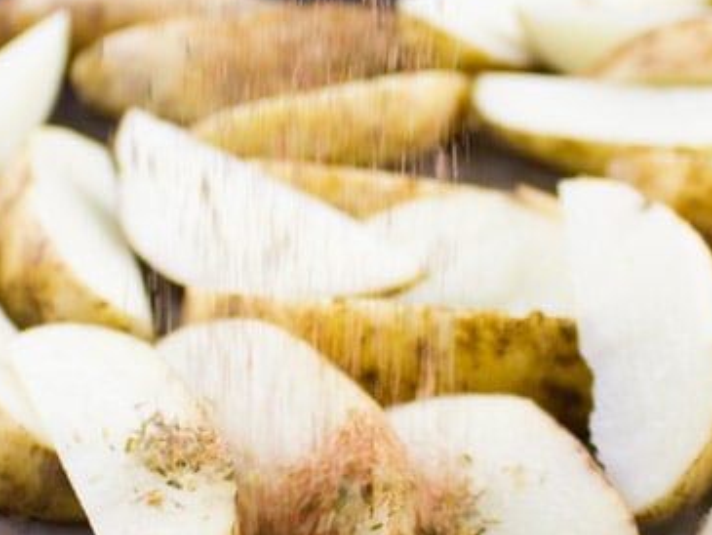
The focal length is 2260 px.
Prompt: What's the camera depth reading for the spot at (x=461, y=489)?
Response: 37.8 centimetres

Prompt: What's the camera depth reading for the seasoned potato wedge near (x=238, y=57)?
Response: 50.0 centimetres

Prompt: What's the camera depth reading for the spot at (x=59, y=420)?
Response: 38.2 centimetres

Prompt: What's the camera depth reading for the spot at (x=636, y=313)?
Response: 40.1 centimetres

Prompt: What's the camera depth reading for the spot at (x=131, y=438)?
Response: 37.5 centimetres

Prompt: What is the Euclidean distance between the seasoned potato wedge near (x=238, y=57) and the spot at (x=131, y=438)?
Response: 14.6 centimetres

